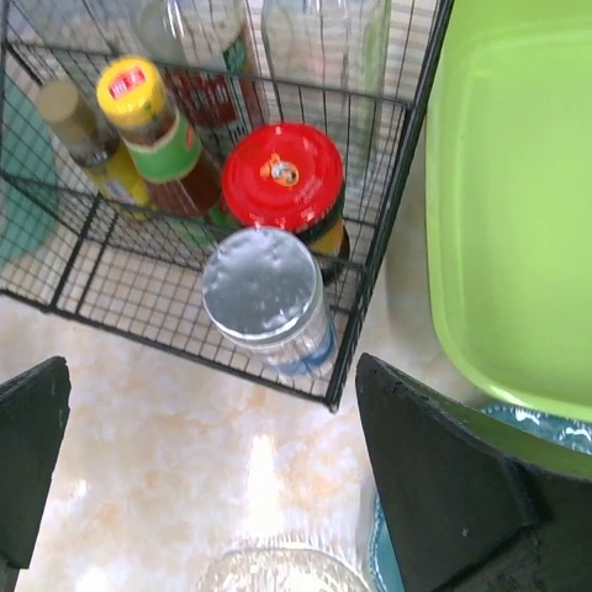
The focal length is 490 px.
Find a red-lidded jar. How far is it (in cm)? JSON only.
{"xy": [283, 179], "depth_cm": 25.9}
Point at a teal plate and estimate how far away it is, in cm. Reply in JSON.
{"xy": [574, 434], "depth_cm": 32.7}
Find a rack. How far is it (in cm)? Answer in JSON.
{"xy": [85, 264], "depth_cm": 47.1}
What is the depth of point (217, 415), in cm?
40.6
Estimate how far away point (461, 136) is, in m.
0.417
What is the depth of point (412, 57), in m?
0.443
